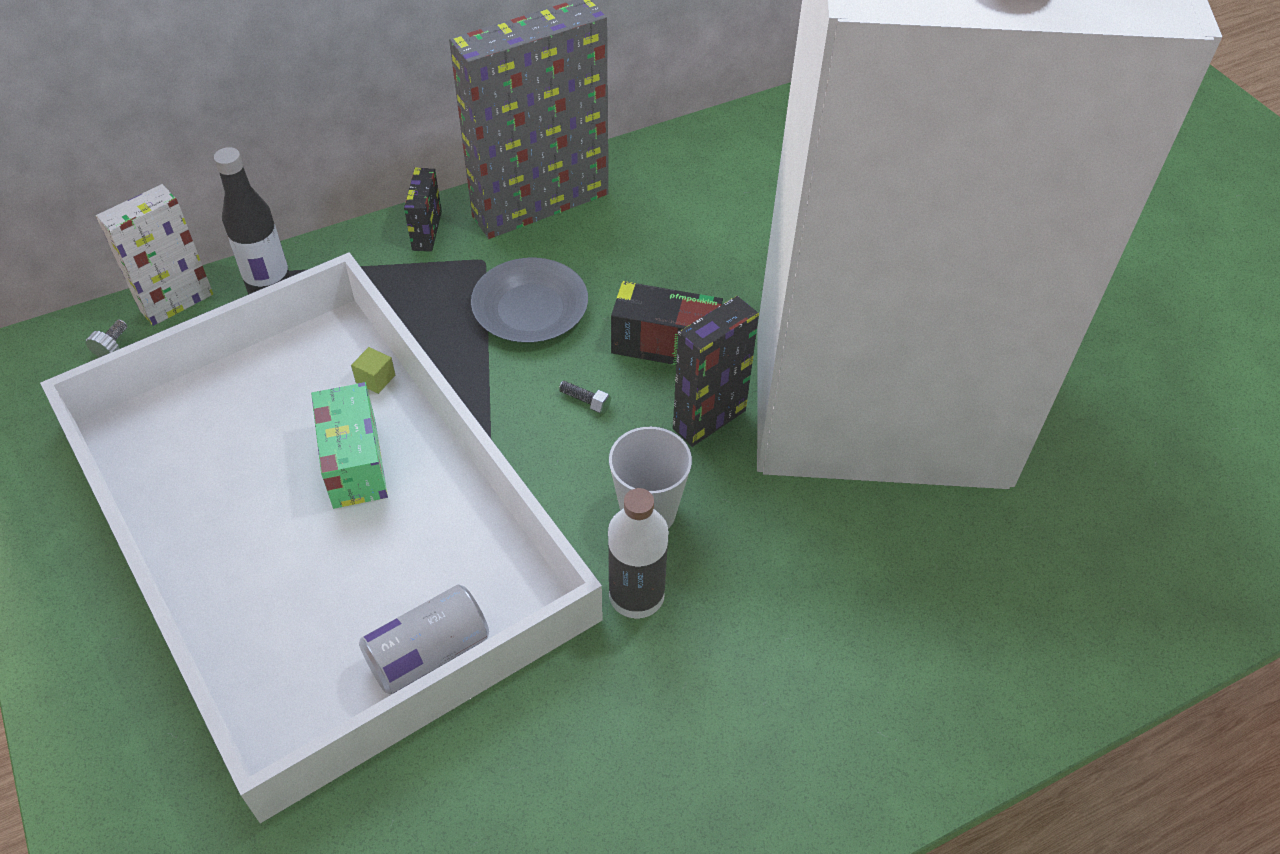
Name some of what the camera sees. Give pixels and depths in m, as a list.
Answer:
- bolt (106, 340): 1.493 m
- can (424, 638): 1.206 m

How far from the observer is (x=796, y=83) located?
1198 millimetres

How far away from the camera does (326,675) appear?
4.091 ft

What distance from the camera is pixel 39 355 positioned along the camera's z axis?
1.52 m

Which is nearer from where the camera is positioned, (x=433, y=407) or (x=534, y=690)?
(x=534, y=690)

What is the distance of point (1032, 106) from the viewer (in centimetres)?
98.5

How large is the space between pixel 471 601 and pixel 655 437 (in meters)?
0.28

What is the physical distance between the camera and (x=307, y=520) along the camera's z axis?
4.482 ft

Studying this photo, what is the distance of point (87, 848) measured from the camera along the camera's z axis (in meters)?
1.14

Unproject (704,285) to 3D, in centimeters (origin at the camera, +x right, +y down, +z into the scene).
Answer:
(8.8, -19.4, 161.5)

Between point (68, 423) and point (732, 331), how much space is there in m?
0.77

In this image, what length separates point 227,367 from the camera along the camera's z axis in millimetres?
1507

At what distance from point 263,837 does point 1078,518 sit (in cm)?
96.0

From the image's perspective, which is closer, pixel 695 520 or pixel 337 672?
pixel 337 672

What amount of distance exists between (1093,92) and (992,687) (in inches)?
24.43

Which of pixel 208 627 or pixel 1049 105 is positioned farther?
pixel 208 627

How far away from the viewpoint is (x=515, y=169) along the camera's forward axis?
5.239 ft

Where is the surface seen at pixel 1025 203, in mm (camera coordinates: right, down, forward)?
(349, -202, 1067)
